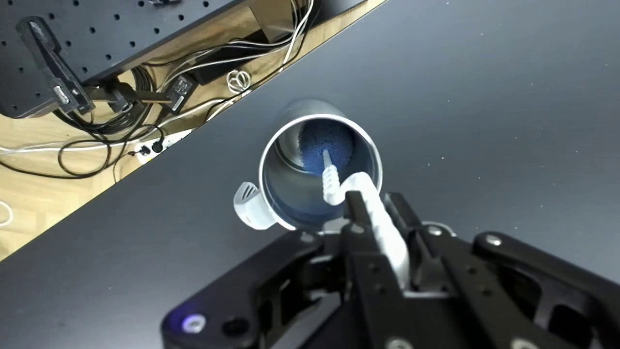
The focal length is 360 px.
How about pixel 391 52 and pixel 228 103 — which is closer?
pixel 391 52

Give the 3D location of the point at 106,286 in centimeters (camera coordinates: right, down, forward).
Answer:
(-29.0, 15.6, 50.4)

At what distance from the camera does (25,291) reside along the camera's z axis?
50.3 cm

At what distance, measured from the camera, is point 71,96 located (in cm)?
36.2

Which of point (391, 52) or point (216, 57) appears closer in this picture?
point (391, 52)

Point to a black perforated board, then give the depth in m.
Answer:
(112,34), 0.379 m

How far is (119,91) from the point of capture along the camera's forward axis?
0.449 meters

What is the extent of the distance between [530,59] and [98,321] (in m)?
0.691

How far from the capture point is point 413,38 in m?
0.439

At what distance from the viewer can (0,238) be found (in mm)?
1275

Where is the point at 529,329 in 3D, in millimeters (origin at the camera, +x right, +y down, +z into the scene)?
(45, 32, 73)

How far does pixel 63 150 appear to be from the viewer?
1.205 m

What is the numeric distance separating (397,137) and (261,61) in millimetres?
793

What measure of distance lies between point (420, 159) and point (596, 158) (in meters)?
0.241

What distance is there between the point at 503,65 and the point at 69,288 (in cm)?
66.0

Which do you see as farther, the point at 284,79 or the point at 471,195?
the point at 471,195

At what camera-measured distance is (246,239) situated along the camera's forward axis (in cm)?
49.4

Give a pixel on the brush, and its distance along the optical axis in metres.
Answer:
(385,232), 0.136 metres

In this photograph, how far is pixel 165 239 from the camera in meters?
0.491
